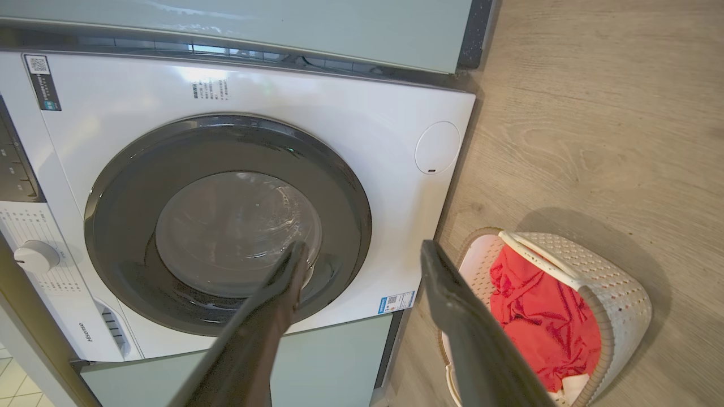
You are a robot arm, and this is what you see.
What's the distance between the basket at <616, 282> and pixel <554, 233> in inches? Tell me briefly.
=> About 5.6 inches, straight-line.
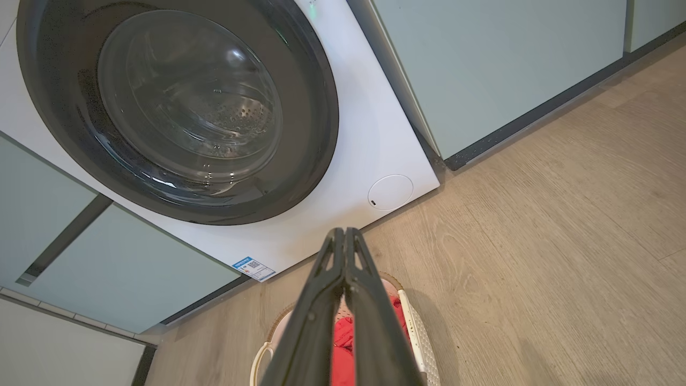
What's the distance between pixel <465, 155> and the basket at <415, 327> in inches? Tell me briefly.
=> About 17.3 inches, straight-line.
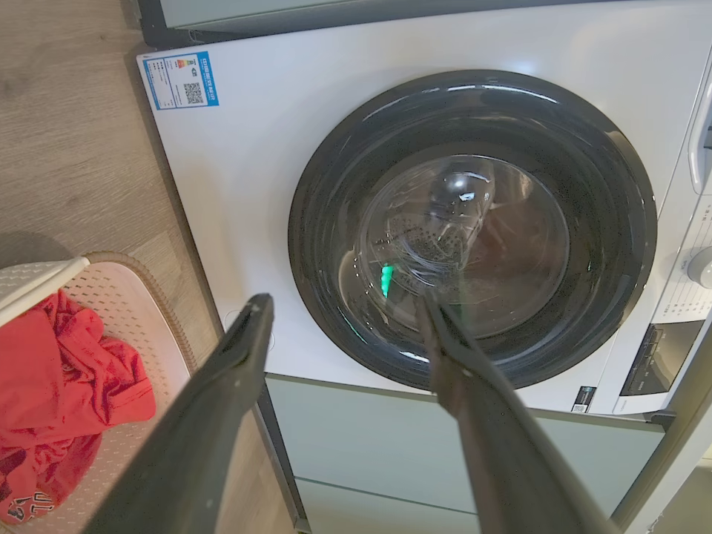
What's the distance between pixel <559, 429> and pixel <289, 476> in inches? Tell me briefly.
=> About 29.3 inches, straight-line.
